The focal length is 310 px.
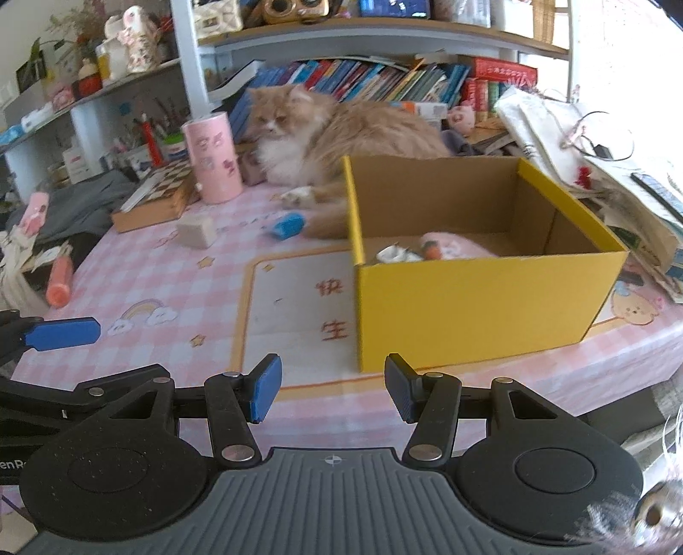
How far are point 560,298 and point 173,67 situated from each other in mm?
995

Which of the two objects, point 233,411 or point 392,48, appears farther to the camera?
point 392,48

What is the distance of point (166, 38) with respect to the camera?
53.7 centimetres

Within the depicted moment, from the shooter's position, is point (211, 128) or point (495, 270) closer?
point (495, 270)

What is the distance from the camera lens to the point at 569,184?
42.5 cm

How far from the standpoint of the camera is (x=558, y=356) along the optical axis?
0.247 m

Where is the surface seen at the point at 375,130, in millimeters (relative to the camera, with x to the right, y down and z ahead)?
(73, -247, 467)

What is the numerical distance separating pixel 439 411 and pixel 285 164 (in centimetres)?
56.5

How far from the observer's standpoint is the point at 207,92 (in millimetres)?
591

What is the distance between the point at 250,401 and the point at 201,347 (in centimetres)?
23.8

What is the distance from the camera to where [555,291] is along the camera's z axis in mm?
200

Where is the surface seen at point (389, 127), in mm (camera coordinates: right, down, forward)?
(97, -261, 478)

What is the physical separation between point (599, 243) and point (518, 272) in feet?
0.421

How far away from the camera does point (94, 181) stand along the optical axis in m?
0.591

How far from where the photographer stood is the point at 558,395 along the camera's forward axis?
255 millimetres

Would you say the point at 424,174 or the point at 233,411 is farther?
the point at 424,174

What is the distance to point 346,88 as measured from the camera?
2.144 feet

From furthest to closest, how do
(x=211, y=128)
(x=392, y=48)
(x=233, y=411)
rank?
(x=392, y=48)
(x=211, y=128)
(x=233, y=411)

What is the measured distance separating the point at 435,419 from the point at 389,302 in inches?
5.48

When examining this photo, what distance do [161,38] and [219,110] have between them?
0.269 meters

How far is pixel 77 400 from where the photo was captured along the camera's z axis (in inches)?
3.62

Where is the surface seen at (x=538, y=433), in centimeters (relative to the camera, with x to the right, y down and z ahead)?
(4.6, 3.3, 5.5)

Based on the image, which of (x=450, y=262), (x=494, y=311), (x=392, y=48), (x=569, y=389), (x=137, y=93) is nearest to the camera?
(x=450, y=262)
